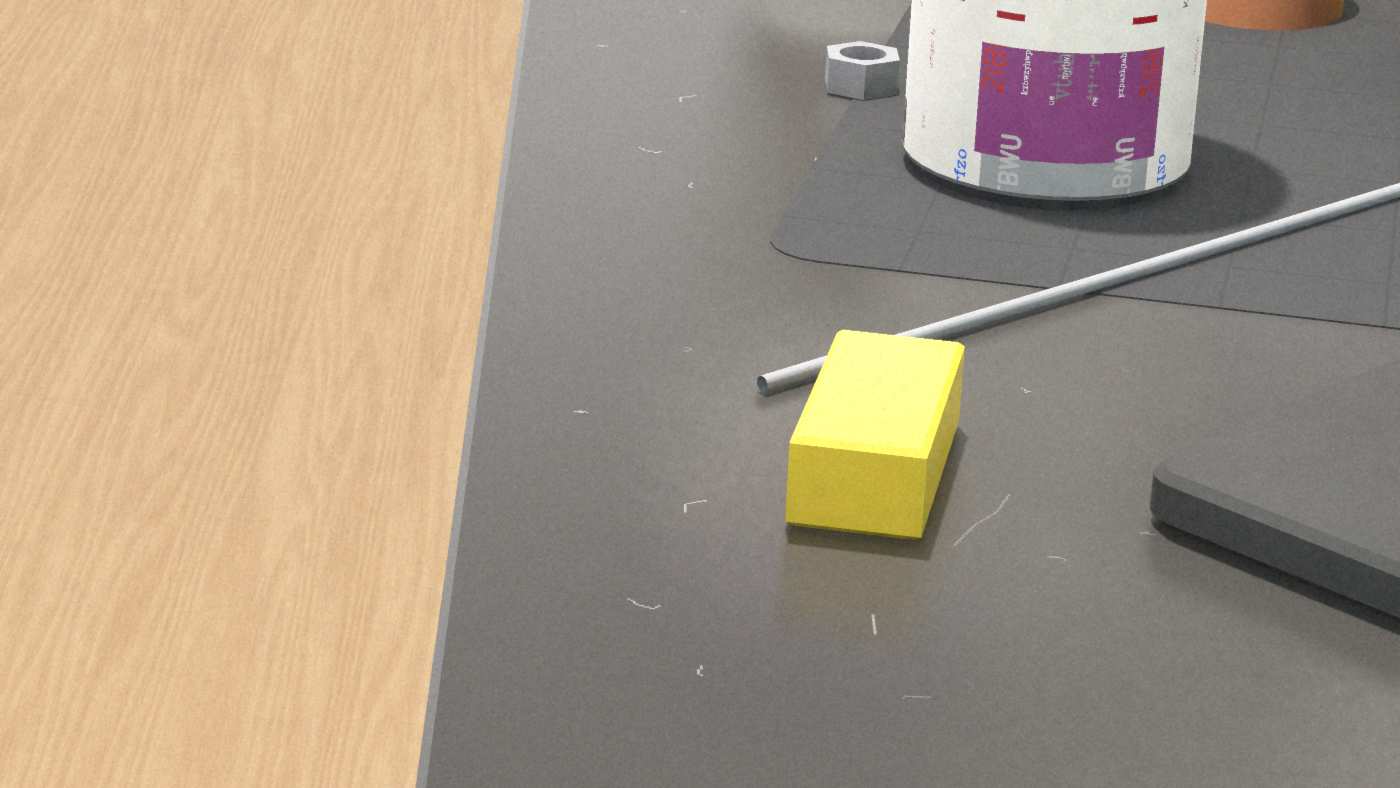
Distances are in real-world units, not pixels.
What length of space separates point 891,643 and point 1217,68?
15.02 inches

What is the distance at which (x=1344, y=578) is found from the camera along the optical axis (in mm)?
641

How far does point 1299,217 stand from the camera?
2.740 feet

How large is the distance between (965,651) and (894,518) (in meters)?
0.048

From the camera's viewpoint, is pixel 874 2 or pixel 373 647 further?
pixel 373 647

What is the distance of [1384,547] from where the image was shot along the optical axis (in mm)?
639

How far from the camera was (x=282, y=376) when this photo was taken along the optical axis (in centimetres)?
287.2

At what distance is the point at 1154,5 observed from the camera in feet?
2.703

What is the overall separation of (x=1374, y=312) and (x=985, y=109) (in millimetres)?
112

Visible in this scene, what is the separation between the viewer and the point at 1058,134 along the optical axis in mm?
831

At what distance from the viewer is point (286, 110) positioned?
3530mm

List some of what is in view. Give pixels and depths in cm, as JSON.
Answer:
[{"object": "block", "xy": [875, 435], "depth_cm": 66.0}]

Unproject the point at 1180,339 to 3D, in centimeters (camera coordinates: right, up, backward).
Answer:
(10.9, 1.2, -76.7)

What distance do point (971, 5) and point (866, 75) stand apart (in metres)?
0.091

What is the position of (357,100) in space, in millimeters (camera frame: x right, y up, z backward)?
(-363, 311, -3570)

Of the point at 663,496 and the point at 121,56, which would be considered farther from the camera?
the point at 121,56

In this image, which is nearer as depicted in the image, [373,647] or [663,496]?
[663,496]

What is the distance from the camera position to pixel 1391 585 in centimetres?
63.3
